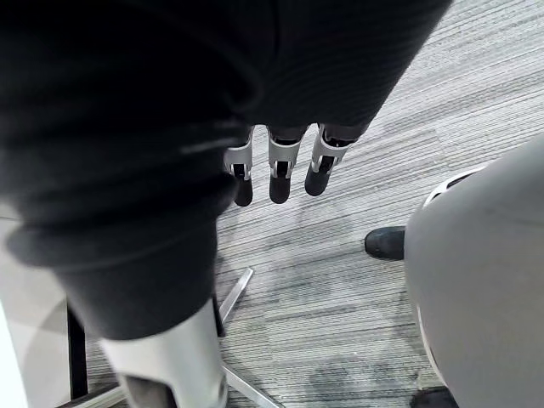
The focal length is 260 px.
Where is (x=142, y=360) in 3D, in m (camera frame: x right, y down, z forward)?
(-0.031, 0.037, 0.066)

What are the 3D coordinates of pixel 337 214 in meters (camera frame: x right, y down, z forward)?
(0.167, 0.001, 0.585)

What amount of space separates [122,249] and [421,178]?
59.8 centimetres

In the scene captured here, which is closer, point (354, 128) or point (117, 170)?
point (117, 170)

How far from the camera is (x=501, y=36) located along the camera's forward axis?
0.507 meters

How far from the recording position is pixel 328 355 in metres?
0.558

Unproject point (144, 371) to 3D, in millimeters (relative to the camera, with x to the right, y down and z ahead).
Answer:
(-31, 41, 67)

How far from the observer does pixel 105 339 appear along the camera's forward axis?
0.209 ft

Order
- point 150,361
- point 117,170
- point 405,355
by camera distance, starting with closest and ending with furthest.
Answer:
point 117,170 → point 150,361 → point 405,355

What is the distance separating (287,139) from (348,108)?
5.2 centimetres

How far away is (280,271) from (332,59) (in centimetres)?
59.7

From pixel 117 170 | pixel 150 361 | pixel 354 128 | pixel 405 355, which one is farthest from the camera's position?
pixel 405 355

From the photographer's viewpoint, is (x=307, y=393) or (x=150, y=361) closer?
(x=150, y=361)

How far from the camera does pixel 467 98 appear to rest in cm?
51.7

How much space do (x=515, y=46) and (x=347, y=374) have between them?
74.9 centimetres

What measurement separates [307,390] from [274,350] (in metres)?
0.106

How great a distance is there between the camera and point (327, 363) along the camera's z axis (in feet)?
1.825

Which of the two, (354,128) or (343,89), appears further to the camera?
(354,128)

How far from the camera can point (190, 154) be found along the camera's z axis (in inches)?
2.06

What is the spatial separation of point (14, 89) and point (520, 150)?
9.34 inches

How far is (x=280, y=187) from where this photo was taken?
6.91 inches

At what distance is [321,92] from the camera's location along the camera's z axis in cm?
6.2

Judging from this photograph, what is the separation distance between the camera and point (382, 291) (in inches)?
20.93
